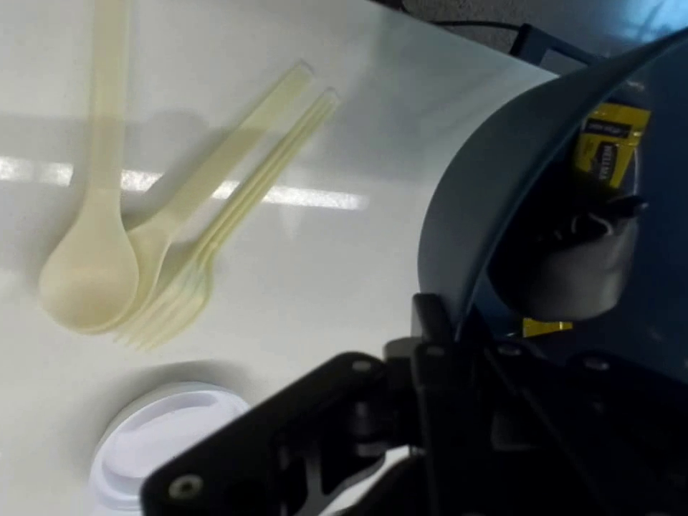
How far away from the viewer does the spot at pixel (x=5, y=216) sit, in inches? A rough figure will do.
8 in.
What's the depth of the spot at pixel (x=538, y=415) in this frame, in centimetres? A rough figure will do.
10 cm.
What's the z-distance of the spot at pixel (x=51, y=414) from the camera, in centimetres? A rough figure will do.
26 cm.
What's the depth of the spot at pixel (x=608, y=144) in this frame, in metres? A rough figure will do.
0.18 m.
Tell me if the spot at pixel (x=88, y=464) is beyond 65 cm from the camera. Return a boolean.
False
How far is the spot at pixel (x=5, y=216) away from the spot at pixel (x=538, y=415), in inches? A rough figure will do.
8 in.
